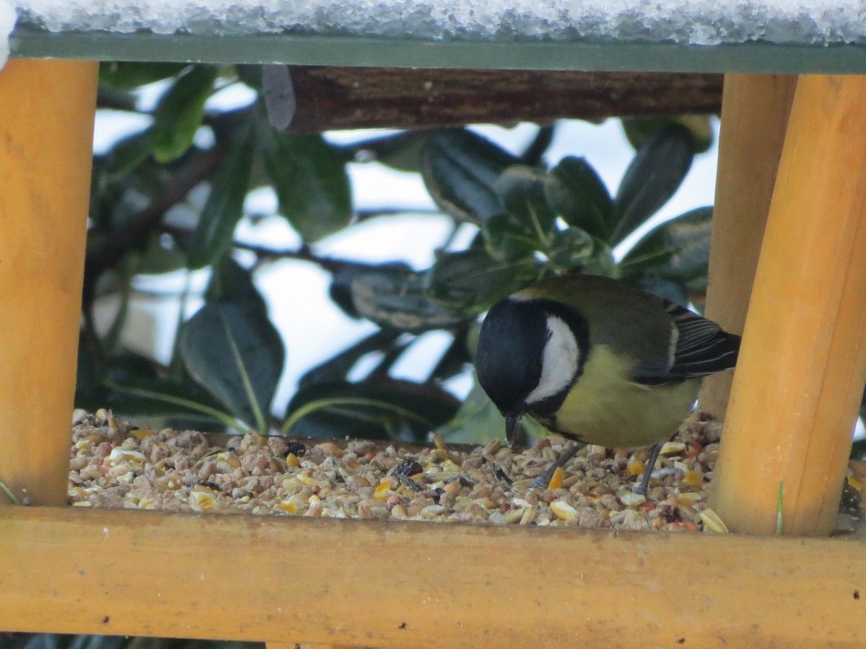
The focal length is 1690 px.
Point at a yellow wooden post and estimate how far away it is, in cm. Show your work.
Position in the image: (742, 202)
Endpoints: (714, 414), (760, 74)
Span in pixels = √((760 − 714)² + (414 − 74)²) = 343 px
Actual span ≈ 14.6 cm
Distance = focal length × actual span / span in pixels = 1690 × 14.6 / 343 = 71.9 cm
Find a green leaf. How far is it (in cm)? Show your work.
Position in the image: (369, 410)
Endpoints: (286, 414), (457, 407)
Span in pixels = √((457 − 286)² + (414 − 407)²) = 171 px
Actual span ≈ 8.3 cm
Distance = focal length × actual span / span in pixels = 1690 × 8.3 / 171 = 82.0 cm
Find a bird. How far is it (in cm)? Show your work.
Position in the image: (597, 363)
Endpoints: (477, 350), (732, 366)
Span in pixels = √((732 − 477)² + (366 − 350)²) = 256 px
Actual span ≈ 11.0 cm
Distance = focal length × actual span / span in pixels = 1690 × 11.0 / 256 = 72.6 cm
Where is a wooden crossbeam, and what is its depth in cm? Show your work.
Position in the image: (489, 96)
Endpoints: (295, 96), (718, 94)
Span in pixels = √((718 − 295)² + (96 − 94)²) = 423 px
Actual span ≈ 19.1 cm
Distance = focal length × actual span / span in pixels = 1690 × 19.1 / 423 = 76.3 cm
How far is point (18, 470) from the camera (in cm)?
57.9
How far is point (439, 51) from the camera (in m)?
0.490
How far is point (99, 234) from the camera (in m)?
0.893
